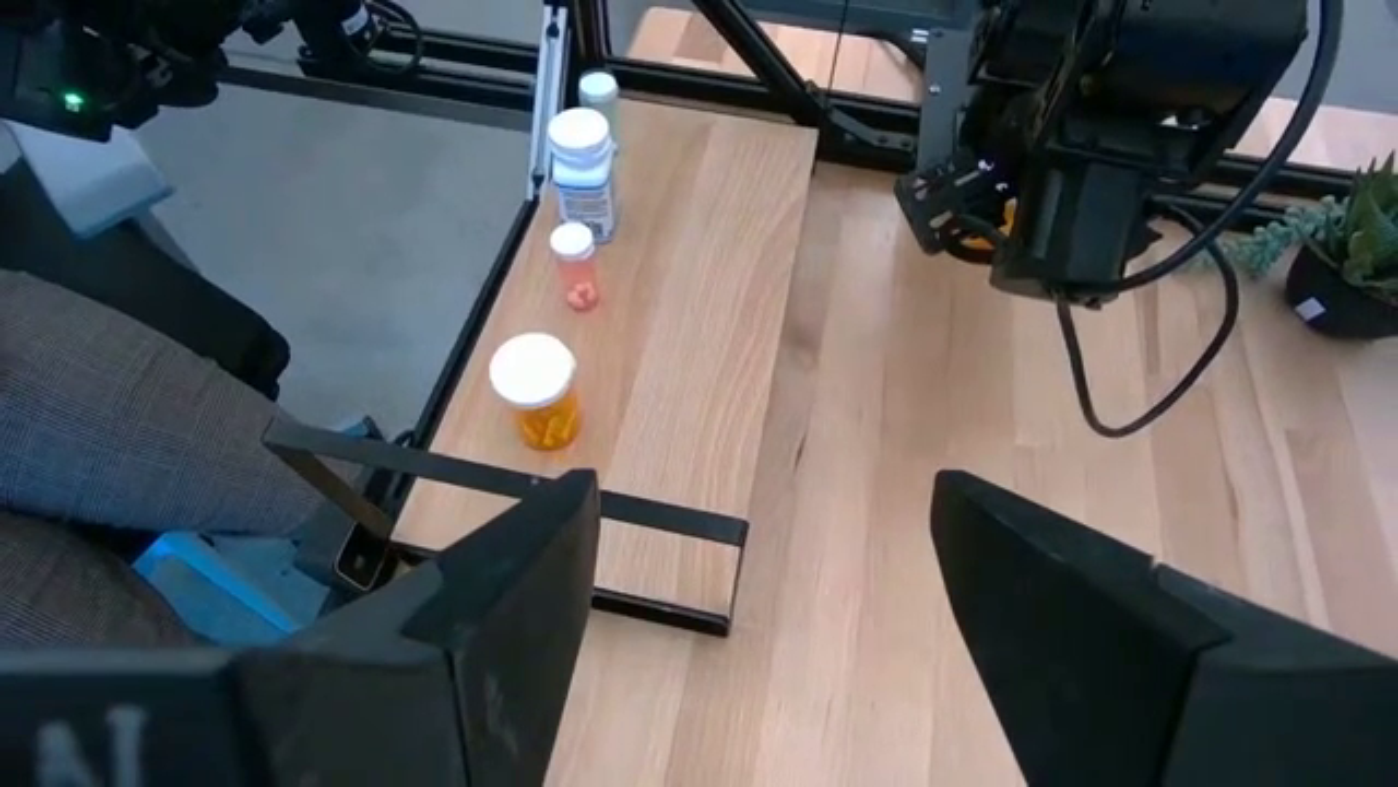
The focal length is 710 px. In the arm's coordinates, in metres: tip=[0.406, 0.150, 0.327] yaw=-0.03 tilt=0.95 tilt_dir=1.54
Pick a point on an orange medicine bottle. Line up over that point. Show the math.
Orange medicine bottle: pixel (531, 361)
Where the gripper would land: (721, 755)
Gap right in the picture ≈ -0.103 m
Gap up in the picture ≈ 0.178 m
Picture right, in the arm's axes = (cos(yaw), sin(yaw)) = (cos(-0.03), sin(-0.03)) = (1.000, -0.030)
Picture up, in the arm's axes = (-sin(yaw), cos(yaw)) = (0.030, 1.000)
Move = gap right × picture right + gap up × picture up = -0.103 × (1.000, -0.030) + 0.178 × (0.030, 1.000) = (-0.098, 0.181) m
Goal = tip + move = (0.406, 0.150) + (-0.098, 0.181) = (0.308, 0.331) m
Length of the move = √((-0.098)² + 0.181²) = 0.206 m
Lined up already (within 0.02 m)? 0.206 ≥ 0.02, so no
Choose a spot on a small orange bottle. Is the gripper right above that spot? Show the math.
Small orange bottle: pixel (571, 241)
Where the gripper would land: (721, 755)
Gap right in the picture ≈ -0.091 m
Gap up in the picture ≈ 0.269 m
Picture right, in the arm's axes = (cos(yaw), sin(yaw)) = (cos(-0.03), sin(-0.03)) = (1.000, -0.030)
Picture up, in the arm's axes = (-sin(yaw), cos(yaw)) = (0.030, 1.000)
Move = gap right × picture right + gap up × picture up = -0.091 × (1.000, -0.030) + 0.269 × (0.030, 1.000) = (-0.083, 0.272) m
Goal = tip + move = (0.406, 0.150) + (-0.083, 0.272) = (0.323, 0.422) m
Length of the move = √((-0.083)² + 0.272²) = 0.284 m
Lined up (within 0.02 m)? 0.284 ≥ 0.02, so no
